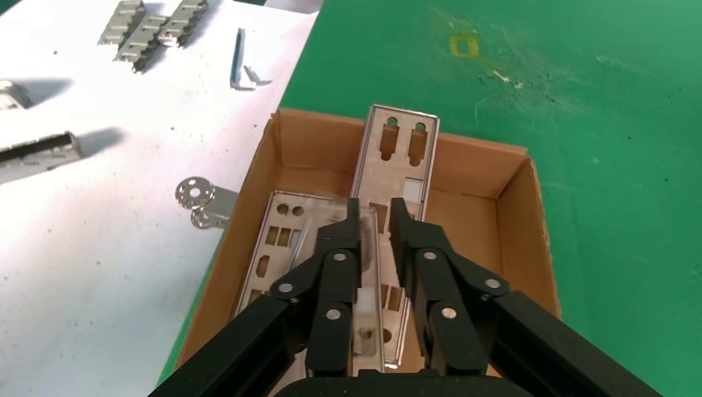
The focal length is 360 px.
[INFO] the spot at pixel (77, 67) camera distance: 466 mm
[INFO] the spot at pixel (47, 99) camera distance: 430 mm
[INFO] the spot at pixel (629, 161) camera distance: 321 mm
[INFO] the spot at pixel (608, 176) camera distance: 310 mm
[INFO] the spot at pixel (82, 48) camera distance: 485 mm
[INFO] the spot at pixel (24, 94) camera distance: 427 mm
